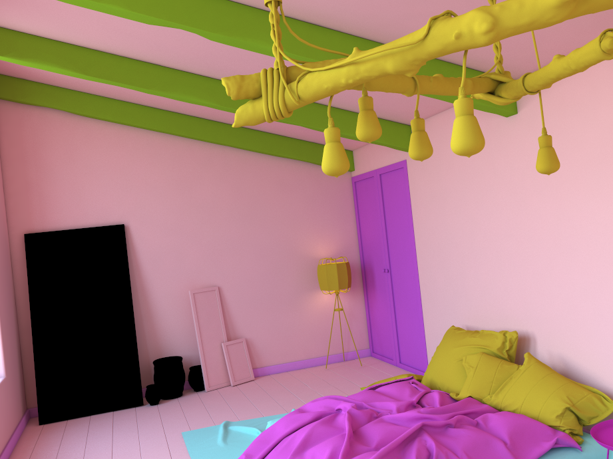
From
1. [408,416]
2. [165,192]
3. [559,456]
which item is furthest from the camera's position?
[165,192]

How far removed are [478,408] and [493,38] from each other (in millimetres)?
3426

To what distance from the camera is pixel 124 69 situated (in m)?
5.74

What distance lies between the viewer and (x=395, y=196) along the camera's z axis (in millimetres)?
7239

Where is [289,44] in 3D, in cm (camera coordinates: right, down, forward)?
(-12, -136, 434)

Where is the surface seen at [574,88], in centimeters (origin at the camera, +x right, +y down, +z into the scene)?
(196, -103, 431)

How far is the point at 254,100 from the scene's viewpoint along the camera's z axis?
7.27 feet

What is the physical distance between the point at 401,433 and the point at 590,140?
2.48m

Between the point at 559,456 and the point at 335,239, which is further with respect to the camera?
the point at 335,239

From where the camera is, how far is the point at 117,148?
7.49 metres

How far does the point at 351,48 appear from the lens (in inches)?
177

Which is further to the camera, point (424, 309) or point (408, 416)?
point (424, 309)

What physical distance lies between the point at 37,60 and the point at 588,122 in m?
4.77

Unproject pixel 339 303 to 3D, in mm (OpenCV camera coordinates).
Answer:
(470, 1047, 8319)

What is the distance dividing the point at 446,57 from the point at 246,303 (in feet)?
14.6

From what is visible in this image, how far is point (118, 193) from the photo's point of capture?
7.47 m

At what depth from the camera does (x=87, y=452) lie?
5.57m

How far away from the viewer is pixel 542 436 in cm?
404

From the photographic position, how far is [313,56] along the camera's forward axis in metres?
4.40

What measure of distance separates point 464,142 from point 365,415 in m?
3.16

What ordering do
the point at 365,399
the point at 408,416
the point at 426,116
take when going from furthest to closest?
the point at 426,116, the point at 365,399, the point at 408,416

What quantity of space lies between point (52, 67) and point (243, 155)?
291cm

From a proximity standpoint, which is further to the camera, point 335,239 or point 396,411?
point 335,239
